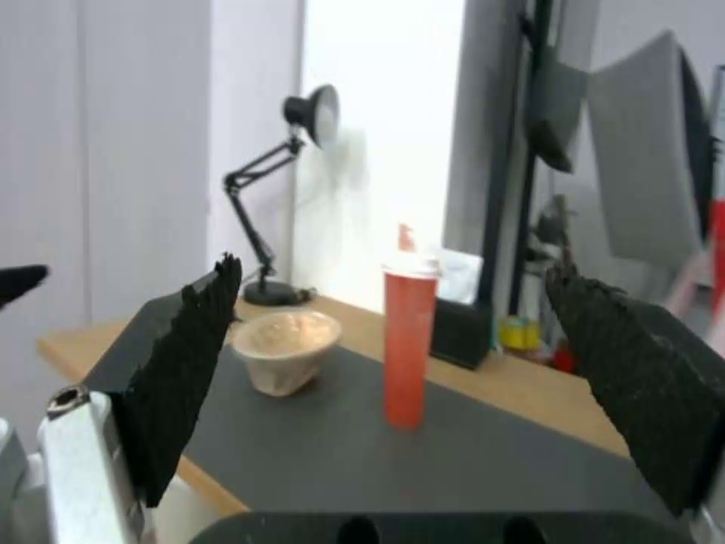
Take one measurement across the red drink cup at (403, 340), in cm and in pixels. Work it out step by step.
Real span ≈ 6.4 cm
Opposite edges: (385, 340), (430, 341)
Span in the image = √((430 − 385)² + (341 − 340)²) = 45 px
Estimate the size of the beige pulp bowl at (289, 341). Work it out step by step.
Real span ≈ 13.5 cm
Opposite edges: (274, 312), (309, 379)
Span in the image = √((309 − 274)² + (379 − 312)²) = 76 px
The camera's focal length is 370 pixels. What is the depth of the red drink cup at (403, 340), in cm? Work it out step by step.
Depth = focal length × real span / span in the image = 370 × 6.4 / 45 = 52.6 cm
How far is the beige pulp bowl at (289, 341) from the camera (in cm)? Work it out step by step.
Depth = focal length × real span / span in the image = 370 × 13.5 / 76 = 65.7 cm
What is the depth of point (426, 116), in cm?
95.6
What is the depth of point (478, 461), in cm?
48.4
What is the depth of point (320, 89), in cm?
91.2
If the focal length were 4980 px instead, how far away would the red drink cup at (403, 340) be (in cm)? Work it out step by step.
Depth = focal length × real span / span in the image = 4980 × 6.4 / 45 = 708.3 cm
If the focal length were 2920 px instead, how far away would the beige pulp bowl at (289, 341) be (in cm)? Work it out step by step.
Depth = focal length × real span / span in the image = 2920 × 13.5 / 76 = 518.7 cm
